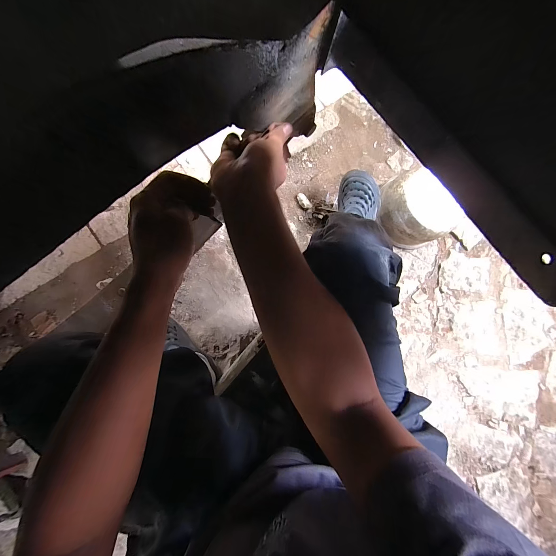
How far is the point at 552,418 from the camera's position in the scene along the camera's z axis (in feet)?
2.633

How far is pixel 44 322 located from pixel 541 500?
1.566 metres

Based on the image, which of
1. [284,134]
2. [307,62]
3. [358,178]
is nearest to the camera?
[307,62]

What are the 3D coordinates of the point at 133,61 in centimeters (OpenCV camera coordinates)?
(-8.5, -12.6, 14.8)

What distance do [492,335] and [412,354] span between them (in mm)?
268

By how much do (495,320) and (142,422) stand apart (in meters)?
1.005

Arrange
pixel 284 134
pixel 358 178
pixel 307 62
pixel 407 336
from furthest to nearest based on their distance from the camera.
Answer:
pixel 407 336, pixel 358 178, pixel 284 134, pixel 307 62

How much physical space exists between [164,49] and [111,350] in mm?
237

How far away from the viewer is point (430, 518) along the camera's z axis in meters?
0.164

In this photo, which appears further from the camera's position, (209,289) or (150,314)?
(209,289)

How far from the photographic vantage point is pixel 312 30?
9.32 inches

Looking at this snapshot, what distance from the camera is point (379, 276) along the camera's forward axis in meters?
0.289

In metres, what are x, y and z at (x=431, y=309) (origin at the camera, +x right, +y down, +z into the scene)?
(0.488, 0.099, 0.806)

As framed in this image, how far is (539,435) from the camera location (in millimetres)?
790

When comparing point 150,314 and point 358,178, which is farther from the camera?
point 358,178

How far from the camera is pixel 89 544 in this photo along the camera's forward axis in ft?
0.708

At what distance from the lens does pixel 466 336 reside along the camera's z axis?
2.614 ft

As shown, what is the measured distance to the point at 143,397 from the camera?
0.860 feet

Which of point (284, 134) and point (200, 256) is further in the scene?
point (200, 256)

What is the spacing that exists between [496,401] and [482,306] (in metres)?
0.288

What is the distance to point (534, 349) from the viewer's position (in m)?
0.805

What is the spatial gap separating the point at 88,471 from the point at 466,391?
954 mm

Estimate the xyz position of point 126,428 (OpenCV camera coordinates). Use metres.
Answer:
(-0.149, 0.149, 0.249)
